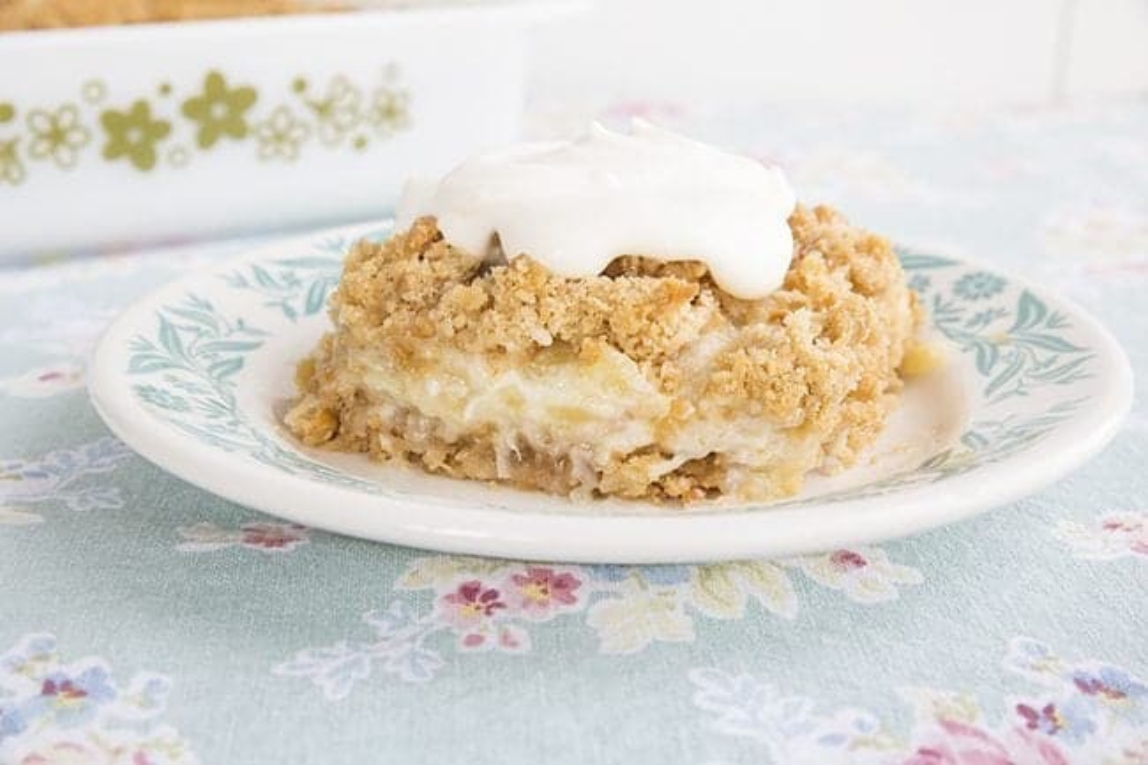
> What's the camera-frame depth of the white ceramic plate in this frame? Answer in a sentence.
From the lens, the white ceramic plate is about 0.37 m away.
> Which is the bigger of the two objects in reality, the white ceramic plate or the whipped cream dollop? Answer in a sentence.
When the white ceramic plate is compared to the whipped cream dollop, the one with the greater longest dimension is the white ceramic plate.
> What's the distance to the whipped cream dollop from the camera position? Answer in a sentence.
The camera's distance to the whipped cream dollop comes out to 0.38 m.
